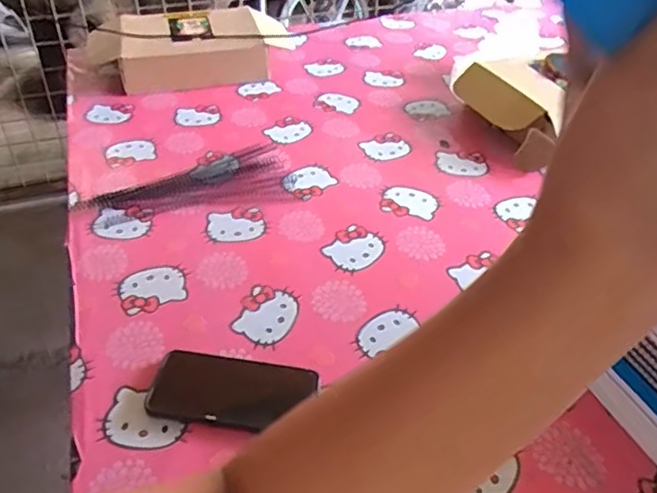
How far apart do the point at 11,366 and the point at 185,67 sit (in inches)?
43.28

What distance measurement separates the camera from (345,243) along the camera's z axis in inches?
32.07

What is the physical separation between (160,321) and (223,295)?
79mm

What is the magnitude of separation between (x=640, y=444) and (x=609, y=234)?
0.509 m

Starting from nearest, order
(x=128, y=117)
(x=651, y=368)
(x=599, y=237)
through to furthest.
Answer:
1. (x=599, y=237)
2. (x=651, y=368)
3. (x=128, y=117)

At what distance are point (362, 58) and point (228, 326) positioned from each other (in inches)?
30.74

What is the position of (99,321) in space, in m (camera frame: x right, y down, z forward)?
(-0.262, 0.085, 0.700)

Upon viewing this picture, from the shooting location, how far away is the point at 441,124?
106.7 centimetres

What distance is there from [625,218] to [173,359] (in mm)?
550

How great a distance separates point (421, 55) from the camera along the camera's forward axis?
4.171 feet

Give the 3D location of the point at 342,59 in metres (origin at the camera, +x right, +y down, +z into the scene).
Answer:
(0.029, -0.386, 1.255)

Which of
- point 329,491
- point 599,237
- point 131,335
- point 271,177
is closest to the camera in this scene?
point 599,237

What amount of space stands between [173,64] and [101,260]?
484 millimetres

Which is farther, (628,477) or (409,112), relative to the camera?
(409,112)

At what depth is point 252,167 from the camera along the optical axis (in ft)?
3.098

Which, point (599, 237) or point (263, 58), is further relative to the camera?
point (263, 58)

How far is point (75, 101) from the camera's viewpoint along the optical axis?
1.103m

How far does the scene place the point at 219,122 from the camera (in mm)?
1055

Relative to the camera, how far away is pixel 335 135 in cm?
103.0

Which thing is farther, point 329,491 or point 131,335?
point 131,335

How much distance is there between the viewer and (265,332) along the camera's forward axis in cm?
69.2

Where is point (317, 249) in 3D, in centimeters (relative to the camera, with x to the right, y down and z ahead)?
(-1.5, 0.4, 80.2)

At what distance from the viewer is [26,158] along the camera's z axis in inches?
58.12
